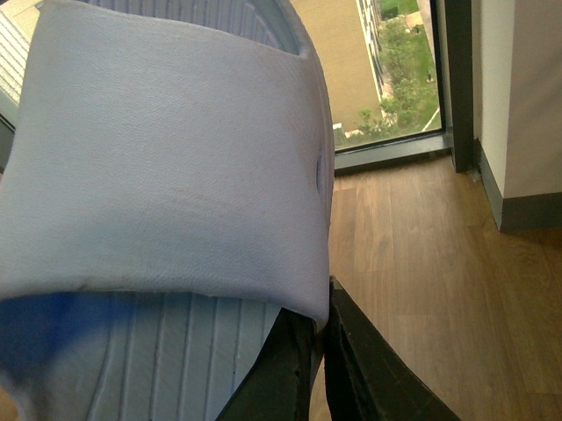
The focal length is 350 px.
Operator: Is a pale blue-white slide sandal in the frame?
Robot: Yes.
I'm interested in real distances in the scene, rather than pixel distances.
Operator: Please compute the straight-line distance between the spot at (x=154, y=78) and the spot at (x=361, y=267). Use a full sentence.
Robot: From the spot at (x=154, y=78) to the spot at (x=361, y=267) it is 850 millimetres.
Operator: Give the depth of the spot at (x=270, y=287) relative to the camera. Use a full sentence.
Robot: The image puts the spot at (x=270, y=287) at a depth of 77 millimetres.
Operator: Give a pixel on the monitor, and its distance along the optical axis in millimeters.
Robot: I can't see the monitor here.
